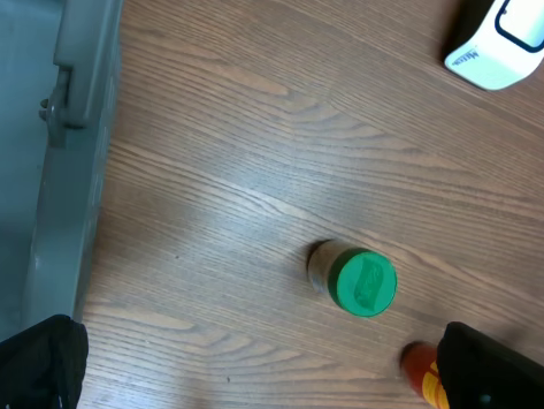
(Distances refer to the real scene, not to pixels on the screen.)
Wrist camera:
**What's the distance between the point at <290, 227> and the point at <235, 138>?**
Roughly 119 millimeters in a straight line.

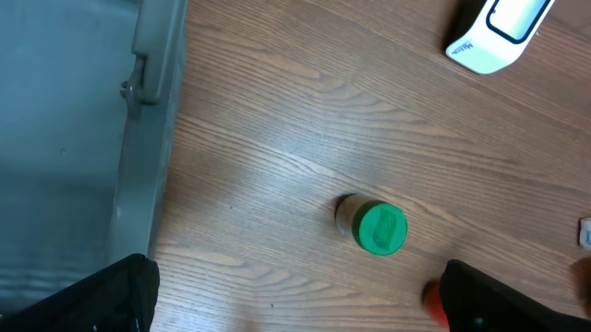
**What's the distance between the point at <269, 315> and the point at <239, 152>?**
Roughly 237 millimeters in a straight line.

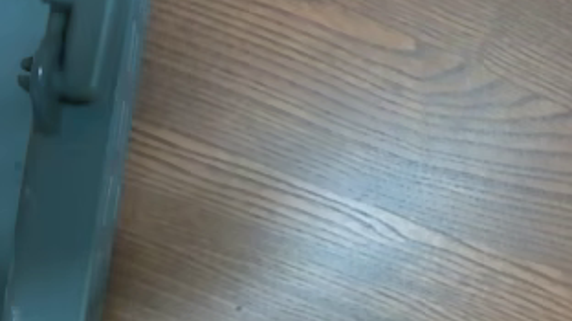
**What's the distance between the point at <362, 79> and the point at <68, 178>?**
Roughly 309 millimeters in a straight line.

